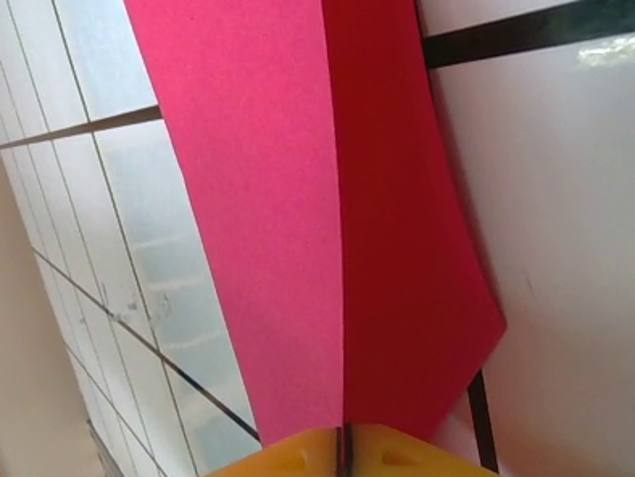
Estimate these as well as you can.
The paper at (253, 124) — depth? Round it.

Around 12 centimetres

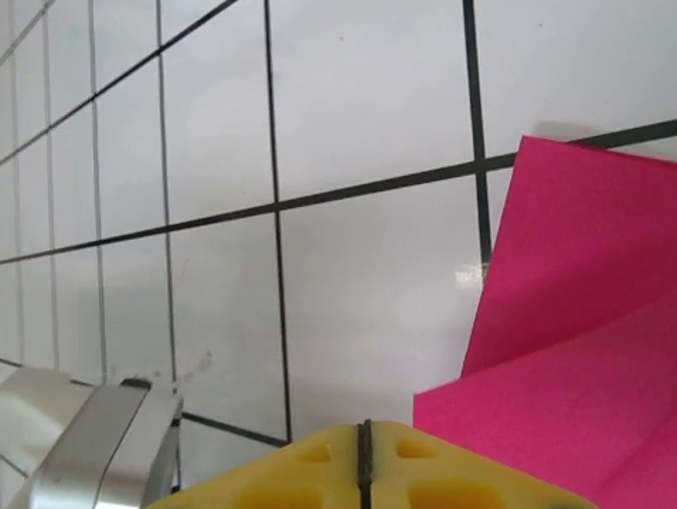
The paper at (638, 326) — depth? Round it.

Around 13 centimetres

